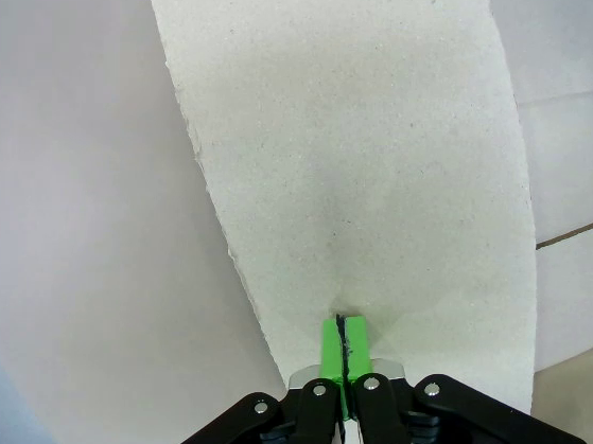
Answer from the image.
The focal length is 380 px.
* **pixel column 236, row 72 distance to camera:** 0.127 meters
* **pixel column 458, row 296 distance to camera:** 0.144 meters
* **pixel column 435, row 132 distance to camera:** 0.127 meters
